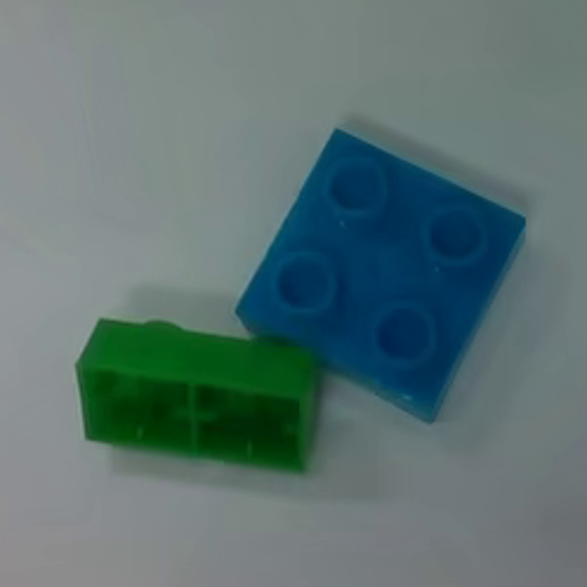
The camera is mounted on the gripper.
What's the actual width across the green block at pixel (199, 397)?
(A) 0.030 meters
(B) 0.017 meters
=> B
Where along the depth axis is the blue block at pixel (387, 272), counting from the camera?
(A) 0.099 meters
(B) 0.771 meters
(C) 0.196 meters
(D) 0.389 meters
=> C
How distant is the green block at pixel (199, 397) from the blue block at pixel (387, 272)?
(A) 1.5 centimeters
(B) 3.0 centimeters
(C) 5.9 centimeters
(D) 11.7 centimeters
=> B
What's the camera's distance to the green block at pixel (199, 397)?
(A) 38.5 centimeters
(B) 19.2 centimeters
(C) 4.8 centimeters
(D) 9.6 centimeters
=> B
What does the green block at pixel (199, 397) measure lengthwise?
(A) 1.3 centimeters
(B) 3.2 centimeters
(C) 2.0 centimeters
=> B
